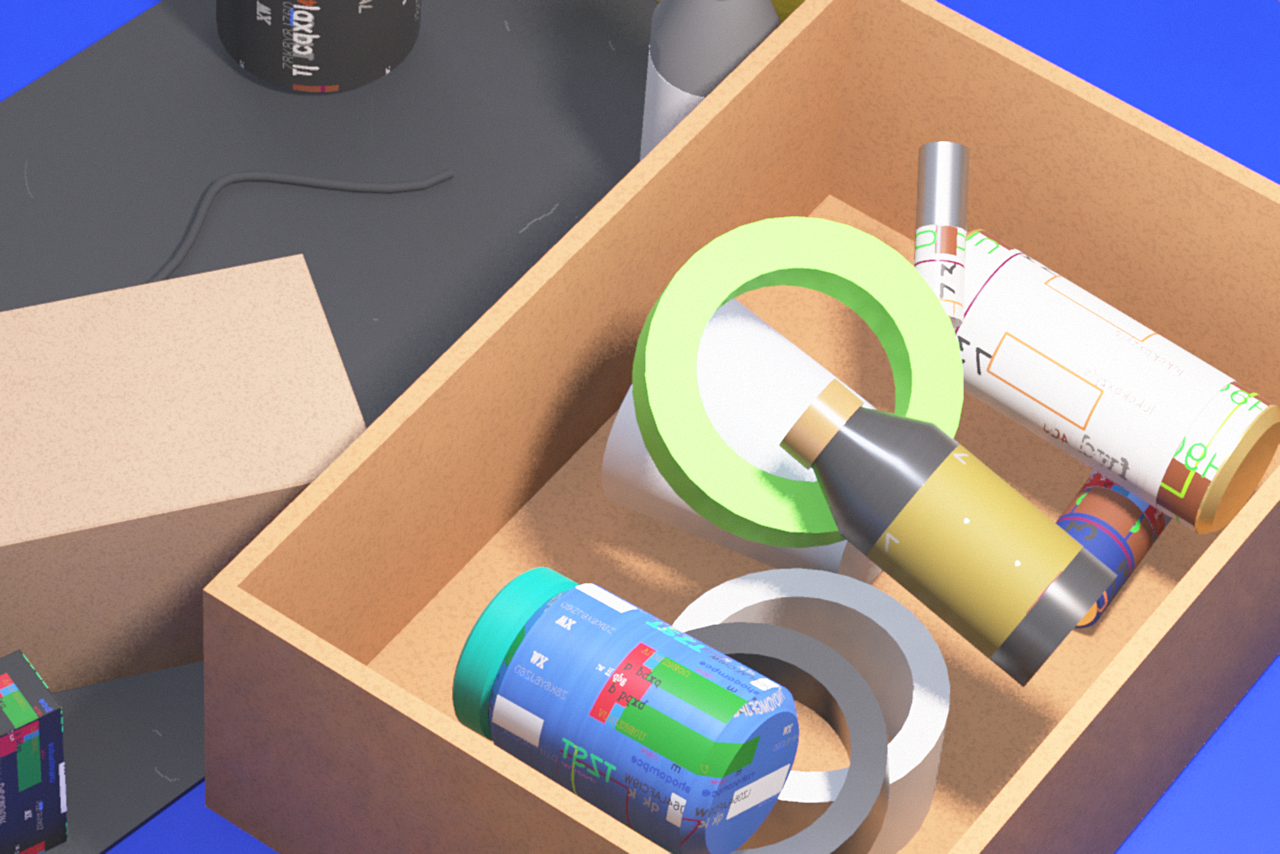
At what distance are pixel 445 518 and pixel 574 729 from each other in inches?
6.82

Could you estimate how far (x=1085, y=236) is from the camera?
1.91 m

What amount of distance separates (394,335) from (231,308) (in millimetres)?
125

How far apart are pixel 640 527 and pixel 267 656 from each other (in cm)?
21.9

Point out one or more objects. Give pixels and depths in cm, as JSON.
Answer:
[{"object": "bottle", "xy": [948, 529], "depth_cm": 172.5}, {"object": "battery", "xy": [943, 222], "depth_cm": 183.3}]

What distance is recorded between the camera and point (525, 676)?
1677mm

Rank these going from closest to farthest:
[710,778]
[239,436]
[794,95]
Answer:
[710,778], [239,436], [794,95]

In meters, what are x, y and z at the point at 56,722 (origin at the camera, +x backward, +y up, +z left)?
(-1.721, -0.098, 0.194)

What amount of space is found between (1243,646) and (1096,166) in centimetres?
19.3

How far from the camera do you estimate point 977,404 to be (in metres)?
1.92

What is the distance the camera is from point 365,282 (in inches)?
76.75

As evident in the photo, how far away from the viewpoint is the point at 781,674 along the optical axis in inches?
68.92

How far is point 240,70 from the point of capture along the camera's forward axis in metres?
2.02

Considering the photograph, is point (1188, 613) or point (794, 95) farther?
point (794, 95)

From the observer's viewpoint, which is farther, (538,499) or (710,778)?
(538,499)

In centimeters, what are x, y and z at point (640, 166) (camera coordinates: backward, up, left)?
(-183.2, 9.2, 0.0)

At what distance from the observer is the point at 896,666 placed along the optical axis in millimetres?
1795

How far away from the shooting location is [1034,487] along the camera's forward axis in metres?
1.90
